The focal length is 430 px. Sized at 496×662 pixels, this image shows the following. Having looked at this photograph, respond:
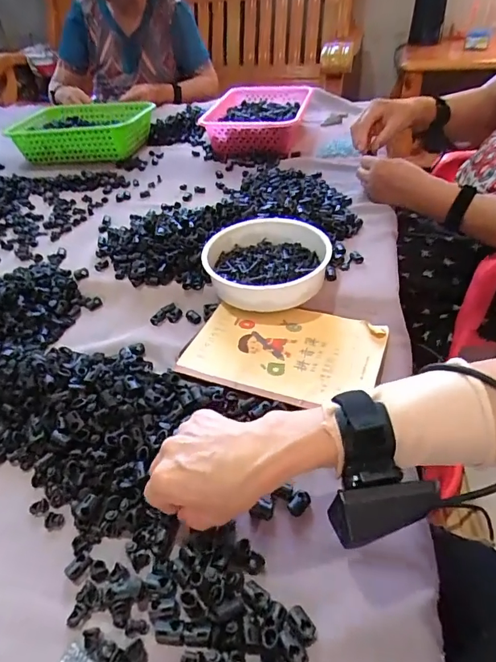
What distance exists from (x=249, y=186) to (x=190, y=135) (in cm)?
36.7

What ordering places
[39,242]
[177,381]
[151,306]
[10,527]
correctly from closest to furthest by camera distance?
[10,527], [177,381], [151,306], [39,242]

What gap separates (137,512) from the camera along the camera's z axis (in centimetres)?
36.4

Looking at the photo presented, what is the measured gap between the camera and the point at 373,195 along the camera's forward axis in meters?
0.720

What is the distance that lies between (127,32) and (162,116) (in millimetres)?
473

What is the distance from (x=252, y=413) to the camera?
16.81 inches

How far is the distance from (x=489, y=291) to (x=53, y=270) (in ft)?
2.209

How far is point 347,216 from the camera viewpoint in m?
0.671

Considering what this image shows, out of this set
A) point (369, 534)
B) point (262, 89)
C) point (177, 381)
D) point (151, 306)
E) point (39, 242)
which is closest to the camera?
point (369, 534)

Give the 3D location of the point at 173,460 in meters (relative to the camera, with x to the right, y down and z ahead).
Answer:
(-0.053, 0.092, 0.314)

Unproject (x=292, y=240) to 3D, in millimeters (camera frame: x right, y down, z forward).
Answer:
(64, -131, 622)

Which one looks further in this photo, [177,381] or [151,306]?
[151,306]

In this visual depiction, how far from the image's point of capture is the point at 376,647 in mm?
295

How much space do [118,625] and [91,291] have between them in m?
0.409

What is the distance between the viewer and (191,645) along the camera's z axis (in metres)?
0.301

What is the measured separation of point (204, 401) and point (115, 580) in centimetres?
16.3

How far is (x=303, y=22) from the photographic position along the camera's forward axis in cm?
196.2

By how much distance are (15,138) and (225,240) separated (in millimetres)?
649

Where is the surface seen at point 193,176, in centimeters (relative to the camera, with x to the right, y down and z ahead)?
(-10.7, -30.5, 84.3)

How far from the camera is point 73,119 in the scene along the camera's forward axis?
1031 millimetres

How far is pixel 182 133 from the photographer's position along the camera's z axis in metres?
1.038

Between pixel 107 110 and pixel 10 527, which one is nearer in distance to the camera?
pixel 10 527

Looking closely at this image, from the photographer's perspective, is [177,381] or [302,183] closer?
[177,381]
